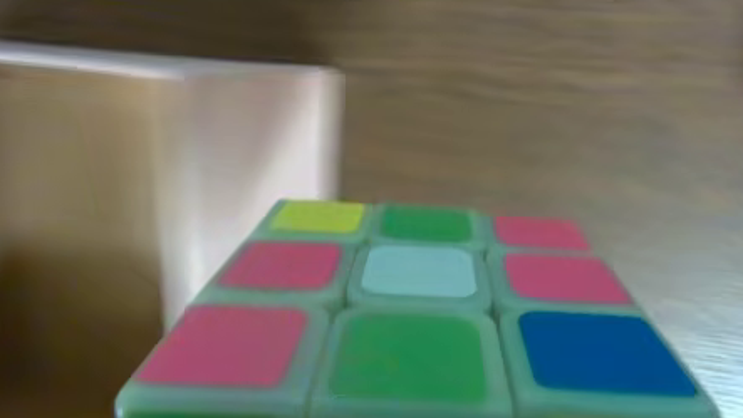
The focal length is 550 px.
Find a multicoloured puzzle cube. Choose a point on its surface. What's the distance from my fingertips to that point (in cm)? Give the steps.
Where the fingertips would meet: pixel (393, 394), depth ≈ 9.5 cm
Multicoloured puzzle cube: pixel (426, 400), depth ≈ 5.8 cm
Ahead = object depth − fingertip depth = 5.8 − 9.5 = -3.7 cm
Right of the fingertips ≈ 0.4 cm
Down from the fingertips ≈ -1.3 cm
Total distance = √(ahead² + right² + down²) = √((-3.7)² + 0.4² + (-1.3)²) = 3.9 cm
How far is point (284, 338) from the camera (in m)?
0.07
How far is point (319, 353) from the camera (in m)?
0.07
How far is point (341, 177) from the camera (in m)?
0.23
